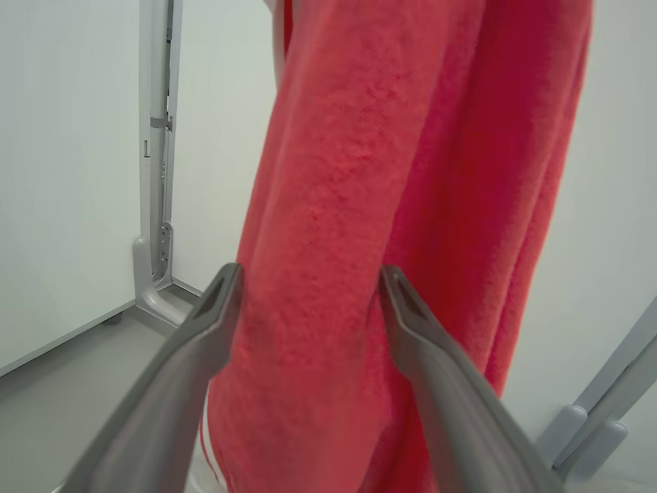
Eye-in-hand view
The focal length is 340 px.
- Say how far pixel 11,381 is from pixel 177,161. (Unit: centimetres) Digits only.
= 58.4
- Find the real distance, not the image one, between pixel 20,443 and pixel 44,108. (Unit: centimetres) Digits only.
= 56.8
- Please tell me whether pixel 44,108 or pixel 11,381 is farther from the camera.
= pixel 11,381
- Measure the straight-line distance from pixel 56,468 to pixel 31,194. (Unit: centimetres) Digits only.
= 45.7
